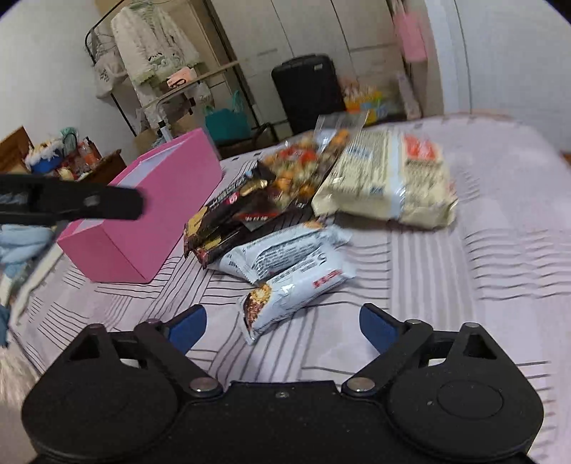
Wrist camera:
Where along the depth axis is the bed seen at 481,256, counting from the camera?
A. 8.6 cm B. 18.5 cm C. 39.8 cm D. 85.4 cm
B. 18.5 cm
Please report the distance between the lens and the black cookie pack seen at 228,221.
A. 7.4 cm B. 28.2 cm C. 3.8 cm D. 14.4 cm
B. 28.2 cm
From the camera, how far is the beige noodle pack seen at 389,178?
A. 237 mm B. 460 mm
A. 237 mm
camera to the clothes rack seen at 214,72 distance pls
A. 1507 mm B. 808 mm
B. 808 mm
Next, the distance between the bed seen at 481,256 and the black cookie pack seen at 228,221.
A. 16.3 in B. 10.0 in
B. 10.0 in
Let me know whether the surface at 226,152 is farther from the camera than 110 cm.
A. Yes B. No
A. Yes
